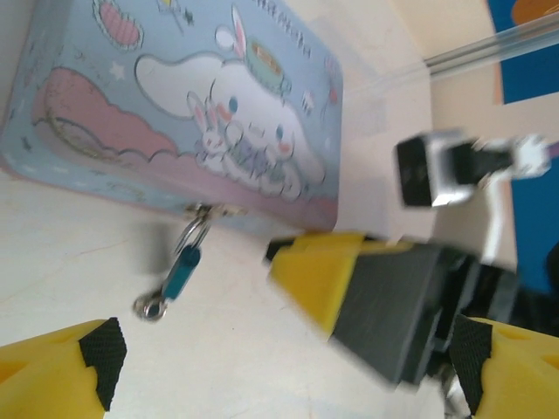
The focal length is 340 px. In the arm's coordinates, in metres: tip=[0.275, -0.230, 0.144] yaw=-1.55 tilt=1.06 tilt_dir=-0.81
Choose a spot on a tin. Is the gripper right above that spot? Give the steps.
Tin: at (174, 96)
Spot straight below the gripper: (81, 309)
Gap right in the picture ≈ -0.001 m
Gap up in the picture ≈ 0.089 m
Picture right, in the arm's axes = (cos(yaw), sin(yaw)) = (cos(-1.55), sin(-1.55)) = (0.021, -1.000)
Picture up, in the arm's axes = (-sin(yaw), cos(yaw)) = (1.000, 0.021)
Move = gap right · picture right + gap up · picture up = -0.001 · (0.021, -1.000) + 0.089 · (1.000, 0.021) = (0.089, 0.003) m
Goal = tip + move = (0.275, -0.230) + (0.089, 0.003) = (0.364, -0.227) m
Distance to move = √(0.089² + 0.003²) = 0.089 m
Lined up (within 0.02 m)? 0.089 ≥ 0.02, so no
